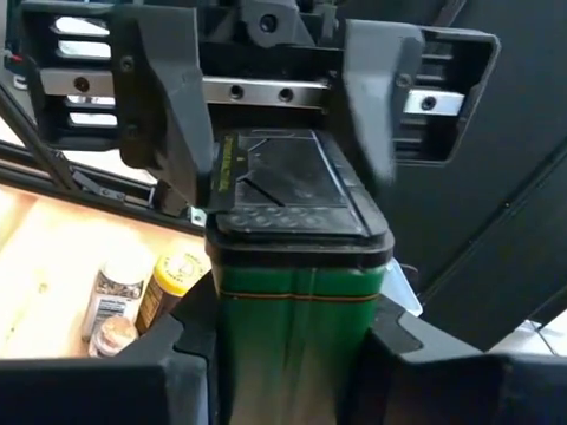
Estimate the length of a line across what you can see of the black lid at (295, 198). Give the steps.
Real size: about 3.0 cm
Endpoints: (218, 197), (371, 199)
Size in the image = sqrt((371 - 218)^2 + (199 - 197)^2) = 153 px
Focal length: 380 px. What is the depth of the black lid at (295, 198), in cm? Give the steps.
Distance = focal length * real size / size in the image = 380 * 3.0 / 153 = 7.5 cm
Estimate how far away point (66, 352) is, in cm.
36.3
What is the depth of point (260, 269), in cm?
6.5
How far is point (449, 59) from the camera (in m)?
0.16
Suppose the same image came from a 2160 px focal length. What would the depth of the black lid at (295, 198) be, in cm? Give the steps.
Distance = focal length * real size / size in the image = 2160 * 3.0 / 153 = 42.4 cm
